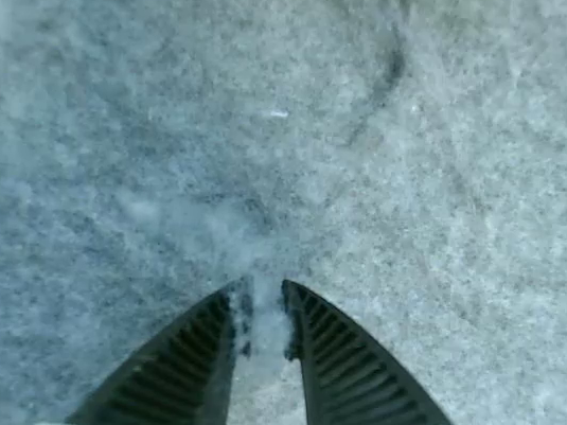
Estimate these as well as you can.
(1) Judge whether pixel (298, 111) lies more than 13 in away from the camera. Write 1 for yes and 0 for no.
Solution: 0
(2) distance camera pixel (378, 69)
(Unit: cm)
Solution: 13.9 cm
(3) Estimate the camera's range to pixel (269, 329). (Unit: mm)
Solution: 131 mm
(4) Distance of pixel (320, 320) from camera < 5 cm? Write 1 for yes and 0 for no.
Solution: 0
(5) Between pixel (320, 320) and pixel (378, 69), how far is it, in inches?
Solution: 3.0 in
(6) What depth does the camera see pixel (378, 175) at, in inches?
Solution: 5.4 in
